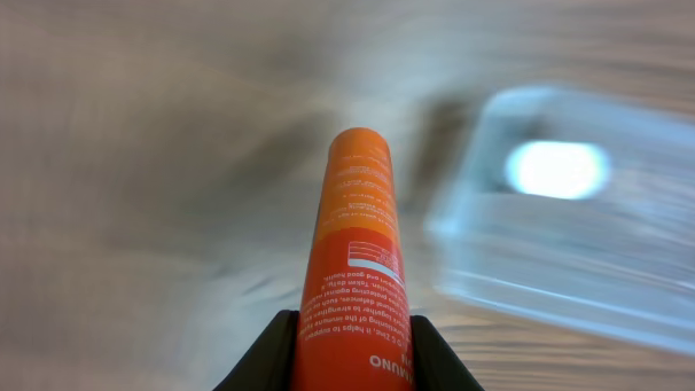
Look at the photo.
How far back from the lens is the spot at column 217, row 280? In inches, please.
roughly 12.1 inches

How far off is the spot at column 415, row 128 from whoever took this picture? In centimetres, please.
roughly 28.2 centimetres

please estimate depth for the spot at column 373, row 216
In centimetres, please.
roughly 11.0 centimetres

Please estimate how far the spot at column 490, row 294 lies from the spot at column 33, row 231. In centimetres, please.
roughly 37.5 centimetres

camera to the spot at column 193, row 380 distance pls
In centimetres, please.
roughly 33.2 centimetres

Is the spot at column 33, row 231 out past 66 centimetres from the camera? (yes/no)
no

